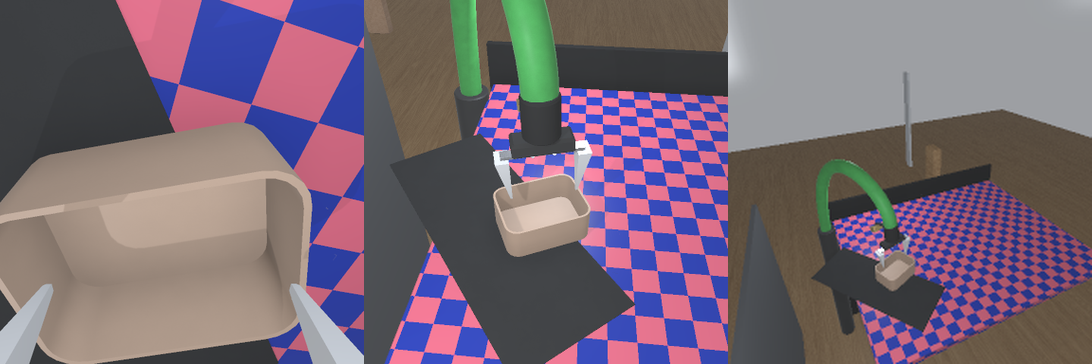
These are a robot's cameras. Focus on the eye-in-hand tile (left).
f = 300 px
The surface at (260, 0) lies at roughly 14.2 centimetres from the camera.
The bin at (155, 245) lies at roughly 20.8 centimetres from the camera.
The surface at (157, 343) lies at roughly 18.1 centimetres from the camera.
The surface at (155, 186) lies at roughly 12.2 centimetres from the camera.
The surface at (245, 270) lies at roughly 21.8 centimetres from the camera.
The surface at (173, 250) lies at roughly 21.1 centimetres from the camera.
